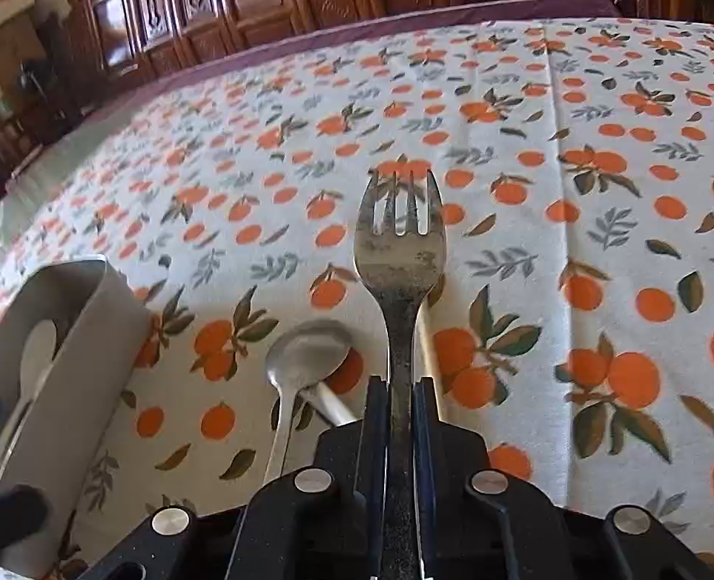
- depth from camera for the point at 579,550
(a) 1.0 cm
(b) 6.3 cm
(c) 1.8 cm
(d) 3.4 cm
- b
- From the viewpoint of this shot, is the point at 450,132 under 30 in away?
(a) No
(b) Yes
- b
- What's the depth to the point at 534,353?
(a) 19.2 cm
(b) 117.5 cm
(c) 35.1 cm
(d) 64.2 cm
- a
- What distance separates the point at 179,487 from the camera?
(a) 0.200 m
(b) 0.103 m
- a
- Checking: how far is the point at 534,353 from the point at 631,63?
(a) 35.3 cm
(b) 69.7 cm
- a
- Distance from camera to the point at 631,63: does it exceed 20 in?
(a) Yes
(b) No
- b
